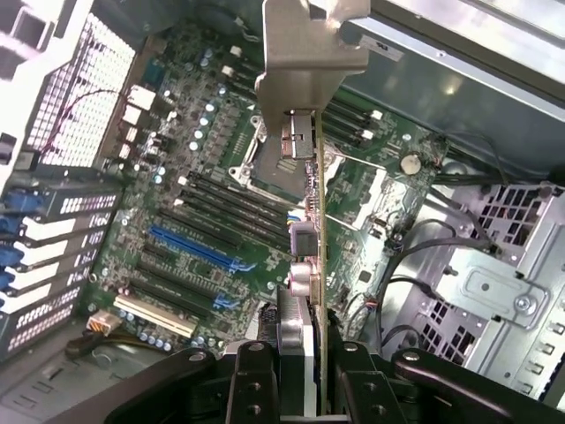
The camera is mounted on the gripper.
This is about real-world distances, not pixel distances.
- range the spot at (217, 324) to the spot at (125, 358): 9.4 cm
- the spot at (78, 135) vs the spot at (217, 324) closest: the spot at (78, 135)
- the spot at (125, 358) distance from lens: 34.2 cm
